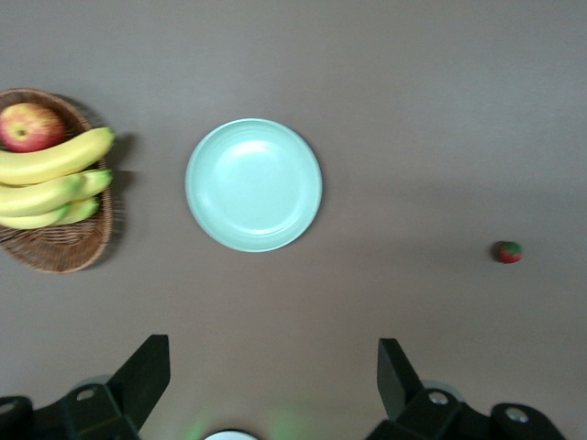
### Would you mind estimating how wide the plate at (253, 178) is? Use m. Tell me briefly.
It's about 0.201m across.

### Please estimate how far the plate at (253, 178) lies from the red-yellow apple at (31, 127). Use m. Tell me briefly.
~0.304m

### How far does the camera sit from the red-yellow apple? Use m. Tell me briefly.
0.472m, roughly.

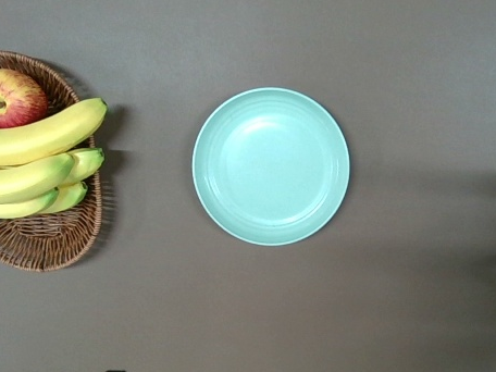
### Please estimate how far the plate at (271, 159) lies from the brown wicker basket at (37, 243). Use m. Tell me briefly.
~0.349m

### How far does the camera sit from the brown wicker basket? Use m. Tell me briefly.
0.588m, roughly.

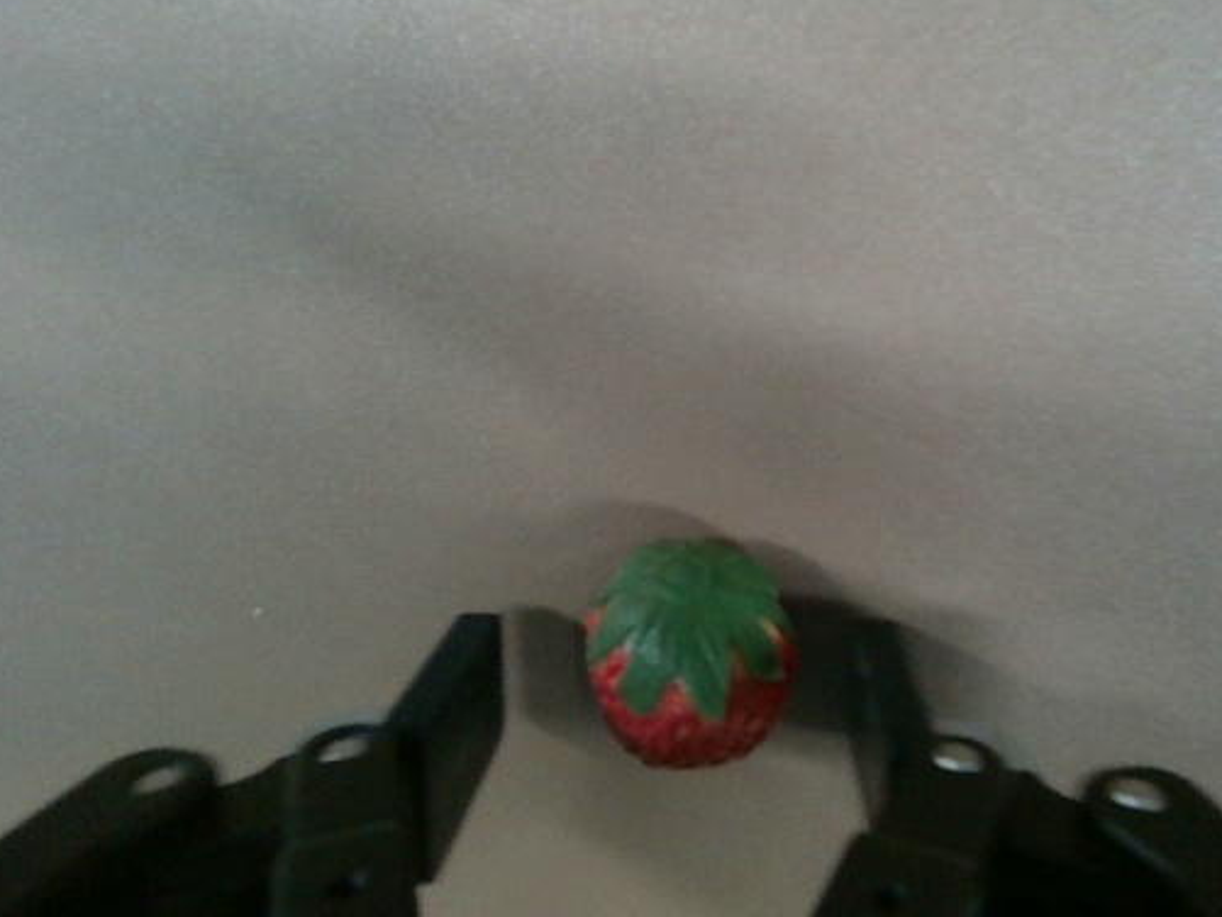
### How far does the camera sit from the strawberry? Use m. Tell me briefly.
0.128m, roughly.

